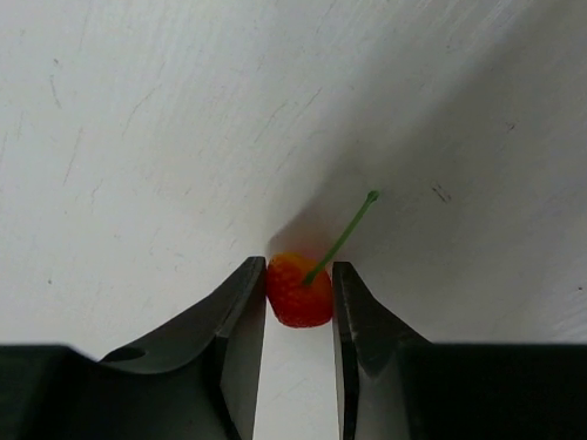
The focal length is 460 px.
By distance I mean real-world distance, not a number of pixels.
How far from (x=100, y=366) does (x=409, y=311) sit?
12.9cm

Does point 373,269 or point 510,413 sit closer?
point 510,413

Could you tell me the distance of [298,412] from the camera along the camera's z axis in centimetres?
22.1

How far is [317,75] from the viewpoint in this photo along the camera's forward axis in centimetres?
11.2

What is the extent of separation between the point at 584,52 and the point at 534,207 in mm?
41

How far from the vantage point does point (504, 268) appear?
0.134 m

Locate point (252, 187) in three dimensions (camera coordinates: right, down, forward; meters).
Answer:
(-0.012, -0.010, 0.140)

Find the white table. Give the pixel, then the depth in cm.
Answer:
(126, 74), 12.7 cm

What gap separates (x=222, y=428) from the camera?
8.4 cm

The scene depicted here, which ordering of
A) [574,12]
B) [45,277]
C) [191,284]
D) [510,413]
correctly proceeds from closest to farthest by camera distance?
[510,413] < [574,12] < [191,284] < [45,277]

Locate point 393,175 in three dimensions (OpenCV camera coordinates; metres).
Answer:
(0.027, -0.012, 0.124)

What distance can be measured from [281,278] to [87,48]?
84 mm

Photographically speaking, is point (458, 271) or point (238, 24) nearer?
point (238, 24)

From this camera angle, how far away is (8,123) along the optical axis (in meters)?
0.150

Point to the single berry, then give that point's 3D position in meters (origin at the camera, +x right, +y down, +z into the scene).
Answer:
(299, 295), at (0.002, 0.023, 0.140)

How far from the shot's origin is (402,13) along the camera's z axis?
0.098 metres

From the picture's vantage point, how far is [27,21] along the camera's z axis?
12.4cm

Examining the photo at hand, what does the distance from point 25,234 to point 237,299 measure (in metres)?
0.123

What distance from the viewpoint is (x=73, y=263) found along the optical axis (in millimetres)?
190
